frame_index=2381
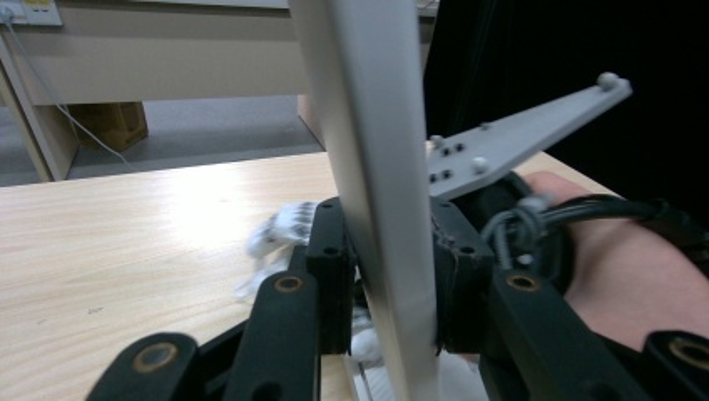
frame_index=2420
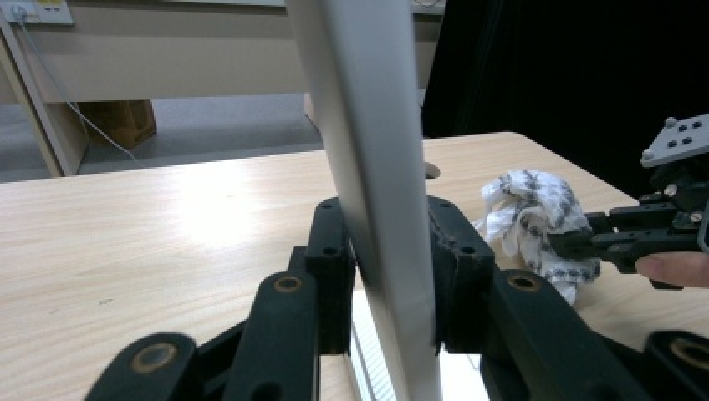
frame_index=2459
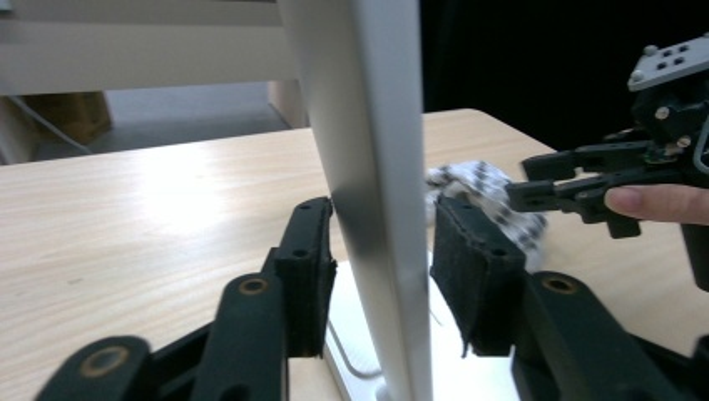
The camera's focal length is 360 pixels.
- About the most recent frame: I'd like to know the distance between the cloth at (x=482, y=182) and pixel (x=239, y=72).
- About 1.479m
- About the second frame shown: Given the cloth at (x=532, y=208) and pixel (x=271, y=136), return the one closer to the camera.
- The cloth at (x=532, y=208)
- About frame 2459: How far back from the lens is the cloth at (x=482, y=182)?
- About 0.342m
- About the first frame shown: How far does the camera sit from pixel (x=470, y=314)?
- About 0.078m
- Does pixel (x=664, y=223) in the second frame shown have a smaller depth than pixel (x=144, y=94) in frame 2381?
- Yes
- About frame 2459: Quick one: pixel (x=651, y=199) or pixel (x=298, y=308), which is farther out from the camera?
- Pixel (x=651, y=199)
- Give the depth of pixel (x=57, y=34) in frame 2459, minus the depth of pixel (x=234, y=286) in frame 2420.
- 0.909m
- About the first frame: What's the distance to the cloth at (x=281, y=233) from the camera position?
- About 0.285m
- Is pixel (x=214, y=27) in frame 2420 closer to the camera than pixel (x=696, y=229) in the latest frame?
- No
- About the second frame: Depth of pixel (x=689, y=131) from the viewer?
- About 0.218m
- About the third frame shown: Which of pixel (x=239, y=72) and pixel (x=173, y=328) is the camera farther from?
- Pixel (x=239, y=72)
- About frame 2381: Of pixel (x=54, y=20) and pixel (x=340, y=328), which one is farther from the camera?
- Pixel (x=54, y=20)
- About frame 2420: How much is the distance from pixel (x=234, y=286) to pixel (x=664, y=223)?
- About 0.336m
